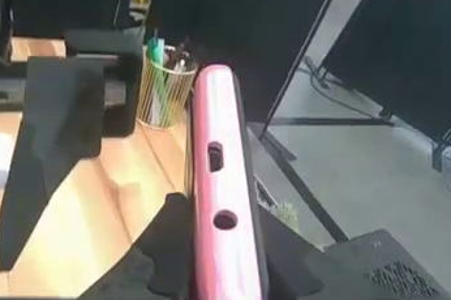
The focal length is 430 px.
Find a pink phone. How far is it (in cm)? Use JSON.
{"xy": [231, 270], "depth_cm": 6.5}
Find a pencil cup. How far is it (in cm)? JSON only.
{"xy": [167, 82], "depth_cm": 60.9}
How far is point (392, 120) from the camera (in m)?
2.485
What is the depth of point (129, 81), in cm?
19.4
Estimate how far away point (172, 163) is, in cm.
58.8
